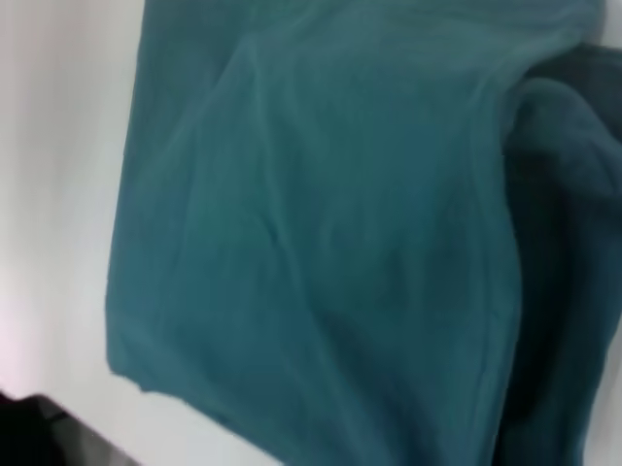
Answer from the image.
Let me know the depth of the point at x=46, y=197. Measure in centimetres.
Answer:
around 43.2 cm
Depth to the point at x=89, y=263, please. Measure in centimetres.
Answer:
around 39.8 cm
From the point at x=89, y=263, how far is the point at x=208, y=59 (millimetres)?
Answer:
around 169 mm
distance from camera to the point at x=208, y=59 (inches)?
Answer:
around 12.4 in
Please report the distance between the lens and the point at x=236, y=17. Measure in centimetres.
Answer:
around 30.3 cm
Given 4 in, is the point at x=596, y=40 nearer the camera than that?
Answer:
no
